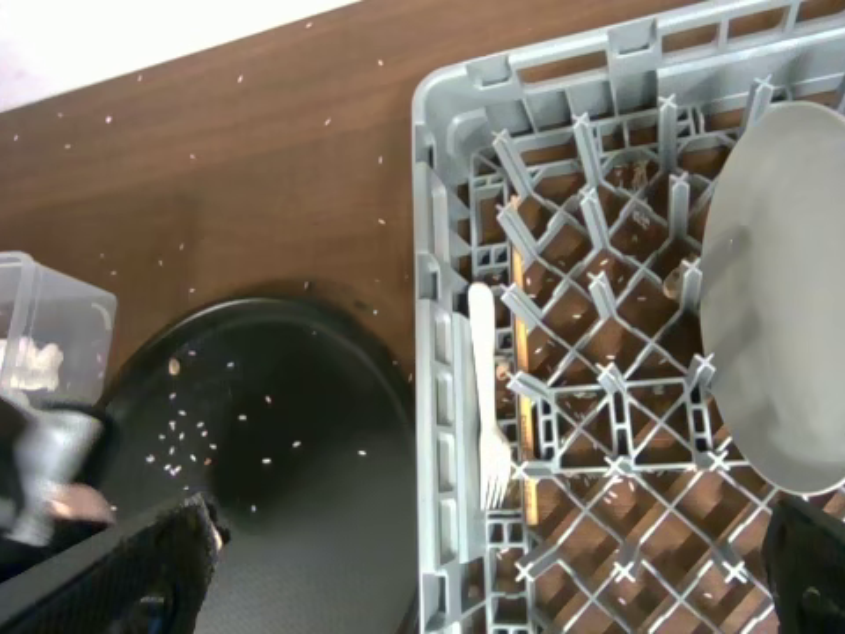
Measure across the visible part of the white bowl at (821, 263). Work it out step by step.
Real span ~ 16.4 cm
Edge pixels: (821, 106), (821, 492)
Apparent span = 492 - 106 = 386 px
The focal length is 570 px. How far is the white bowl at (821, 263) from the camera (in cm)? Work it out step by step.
Depth = focal length * real span / apparent span = 570 * 16.4 / 386 = 24.2 cm
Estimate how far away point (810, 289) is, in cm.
26.0
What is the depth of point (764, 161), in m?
0.281
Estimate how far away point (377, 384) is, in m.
0.457
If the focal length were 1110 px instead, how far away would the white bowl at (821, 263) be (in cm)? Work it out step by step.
Depth = focal length * real span / apparent span = 1110 * 16.4 / 386 = 47.2 cm
